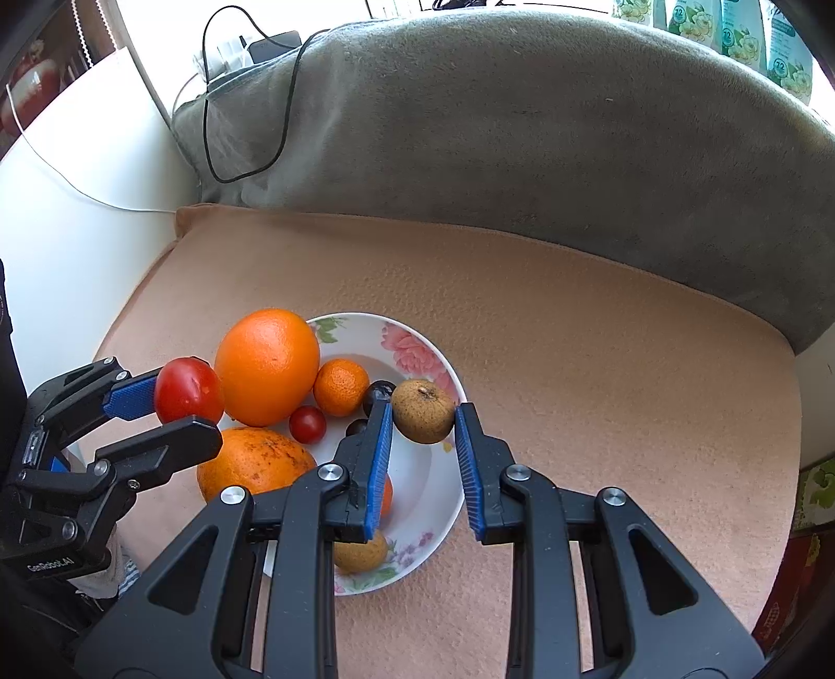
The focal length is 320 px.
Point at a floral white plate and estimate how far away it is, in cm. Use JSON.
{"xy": [427, 501], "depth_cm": 15.0}
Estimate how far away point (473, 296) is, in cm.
23.3
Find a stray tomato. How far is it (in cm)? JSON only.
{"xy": [187, 387], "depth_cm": 9.0}
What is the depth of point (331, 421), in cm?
20.2
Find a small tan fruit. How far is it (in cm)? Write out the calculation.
Position in the image: (421, 409)
Opposite edges: (423, 379), (423, 443)
Apparent size = 443 − 379 = 64 px
Real size ≈ 2.5 cm
Distance = focal length × real size / apparent size = 320 × 2.5 / 64 = 12.5 cm
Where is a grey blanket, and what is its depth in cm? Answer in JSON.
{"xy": [621, 142], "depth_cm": 13.5}
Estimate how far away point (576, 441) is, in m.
0.165
